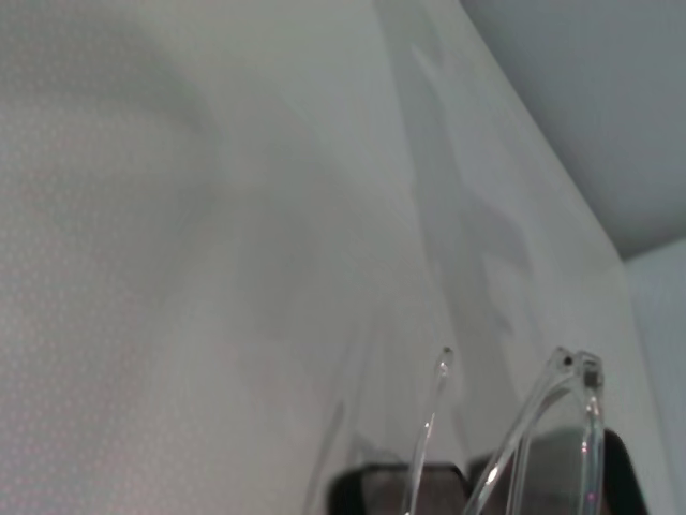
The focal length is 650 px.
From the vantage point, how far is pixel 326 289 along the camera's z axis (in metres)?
0.267

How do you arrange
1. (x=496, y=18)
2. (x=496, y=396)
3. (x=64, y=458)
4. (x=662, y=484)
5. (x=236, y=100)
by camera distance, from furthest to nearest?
(x=496, y=18) → (x=662, y=484) → (x=496, y=396) → (x=236, y=100) → (x=64, y=458)

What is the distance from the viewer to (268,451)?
0.685 feet

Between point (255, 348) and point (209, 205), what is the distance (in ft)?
0.174

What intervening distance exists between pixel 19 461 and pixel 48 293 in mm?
42

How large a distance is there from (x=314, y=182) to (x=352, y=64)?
11.0 centimetres

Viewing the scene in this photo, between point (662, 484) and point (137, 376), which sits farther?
point (662, 484)

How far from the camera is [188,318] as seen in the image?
203mm

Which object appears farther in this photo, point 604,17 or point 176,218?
point 604,17

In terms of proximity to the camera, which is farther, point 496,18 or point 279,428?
point 496,18

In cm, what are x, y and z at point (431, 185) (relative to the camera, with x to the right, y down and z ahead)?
(5.0, -4.5, 39.6)

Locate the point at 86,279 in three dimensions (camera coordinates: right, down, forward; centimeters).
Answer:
(-7.2, 0.6, 17.9)

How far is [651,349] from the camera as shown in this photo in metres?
0.646

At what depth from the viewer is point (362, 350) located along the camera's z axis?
27.2cm

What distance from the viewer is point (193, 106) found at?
242mm

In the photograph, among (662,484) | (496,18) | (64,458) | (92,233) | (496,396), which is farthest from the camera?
(496,18)

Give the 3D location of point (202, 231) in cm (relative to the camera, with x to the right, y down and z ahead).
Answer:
(-5.0, -1.0, 22.2)

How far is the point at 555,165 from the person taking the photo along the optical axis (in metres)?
0.659

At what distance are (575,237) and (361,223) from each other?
365mm

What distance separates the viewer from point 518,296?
0.438 metres

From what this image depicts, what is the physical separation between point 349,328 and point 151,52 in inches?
5.13

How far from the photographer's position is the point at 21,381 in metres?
0.155

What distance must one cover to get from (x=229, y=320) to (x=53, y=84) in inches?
3.51
